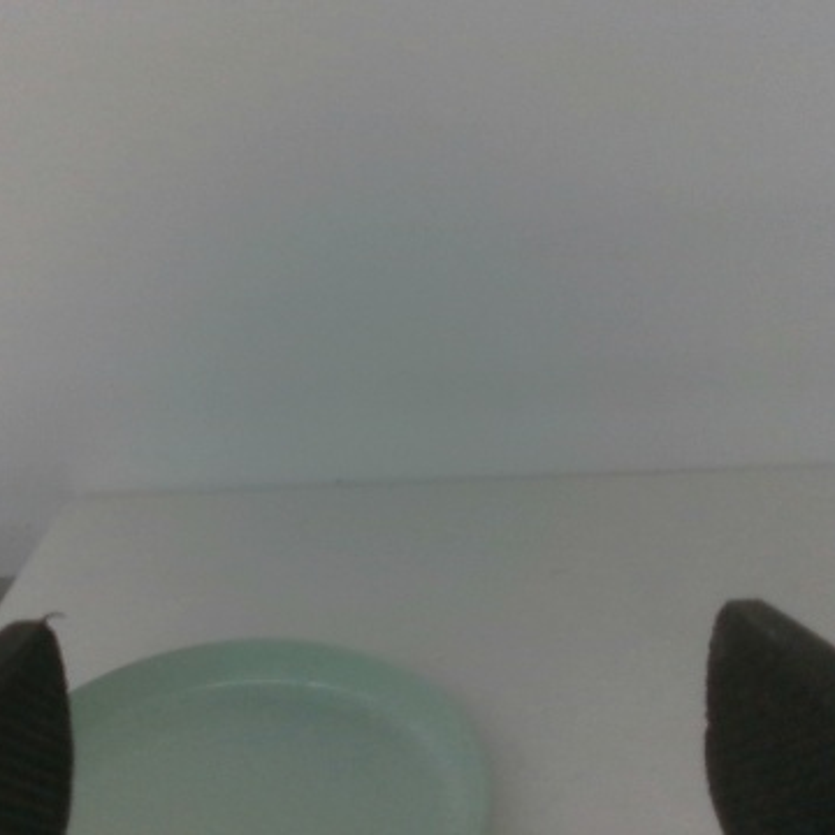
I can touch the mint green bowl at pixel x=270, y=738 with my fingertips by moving four centimetres left, twenty-one centimetres down and twenty-five centimetres forward.
